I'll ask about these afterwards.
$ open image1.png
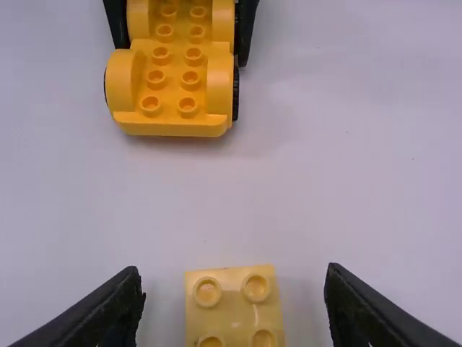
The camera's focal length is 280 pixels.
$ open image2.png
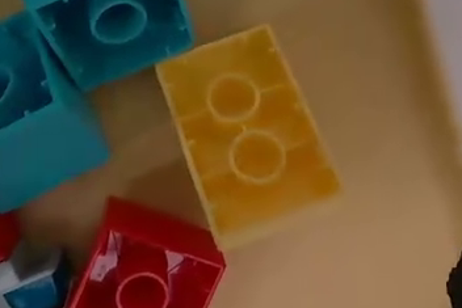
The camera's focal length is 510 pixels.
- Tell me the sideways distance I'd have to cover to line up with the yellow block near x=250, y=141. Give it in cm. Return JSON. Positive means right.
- {"right_cm": 1}
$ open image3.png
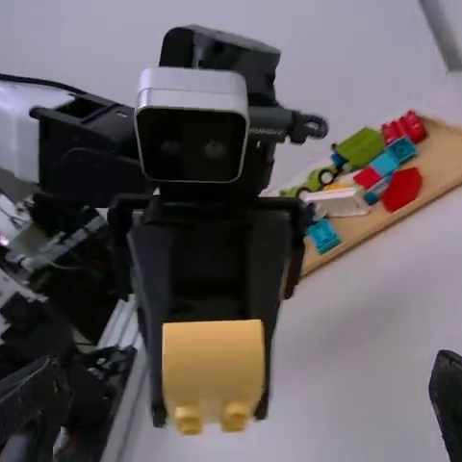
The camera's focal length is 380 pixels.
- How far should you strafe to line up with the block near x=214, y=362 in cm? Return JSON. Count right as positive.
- {"right_cm": -1}
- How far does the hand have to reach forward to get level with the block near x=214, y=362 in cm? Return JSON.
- {"value_cm": 2}
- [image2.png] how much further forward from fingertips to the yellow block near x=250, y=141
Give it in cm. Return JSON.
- {"value_cm": 4}
